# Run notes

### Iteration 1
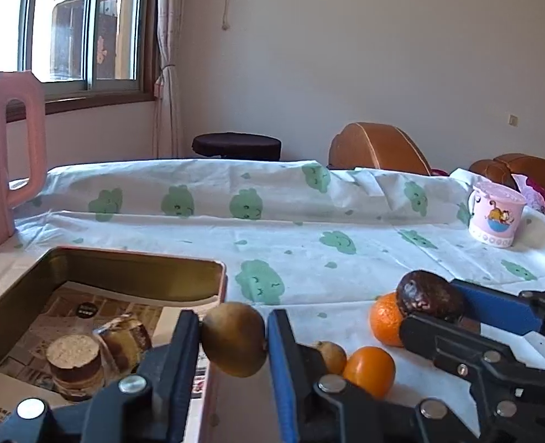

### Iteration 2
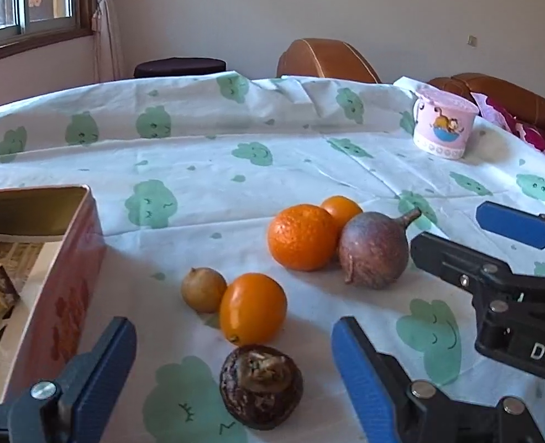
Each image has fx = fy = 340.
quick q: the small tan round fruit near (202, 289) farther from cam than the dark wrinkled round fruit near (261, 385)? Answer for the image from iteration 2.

yes

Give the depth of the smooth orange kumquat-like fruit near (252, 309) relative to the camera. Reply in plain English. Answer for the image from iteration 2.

The camera is 157 millimetres from the smooth orange kumquat-like fruit near (252, 309).

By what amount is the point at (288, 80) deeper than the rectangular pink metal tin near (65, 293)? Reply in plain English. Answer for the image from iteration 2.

Just about 339 millimetres.

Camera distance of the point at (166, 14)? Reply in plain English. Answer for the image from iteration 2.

2049 millimetres.

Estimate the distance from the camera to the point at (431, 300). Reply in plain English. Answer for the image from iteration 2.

Its depth is about 208 millimetres.

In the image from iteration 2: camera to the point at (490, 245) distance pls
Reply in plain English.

It's roughly 272 millimetres from the lens.

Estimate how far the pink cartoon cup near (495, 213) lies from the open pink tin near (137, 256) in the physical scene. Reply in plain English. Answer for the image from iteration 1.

Estimated: 503 millimetres.

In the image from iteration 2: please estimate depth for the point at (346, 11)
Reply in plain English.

Maybe 2128 millimetres.

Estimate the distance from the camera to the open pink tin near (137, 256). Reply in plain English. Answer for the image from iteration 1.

Its depth is about 244 millimetres.

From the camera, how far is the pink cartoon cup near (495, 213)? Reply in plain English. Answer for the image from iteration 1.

Around 450 millimetres.

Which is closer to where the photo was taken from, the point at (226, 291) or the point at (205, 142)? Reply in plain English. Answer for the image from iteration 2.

I'd say the point at (226, 291).

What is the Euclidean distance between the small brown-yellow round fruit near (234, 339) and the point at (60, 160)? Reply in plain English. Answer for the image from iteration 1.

They're about 1605 millimetres apart.

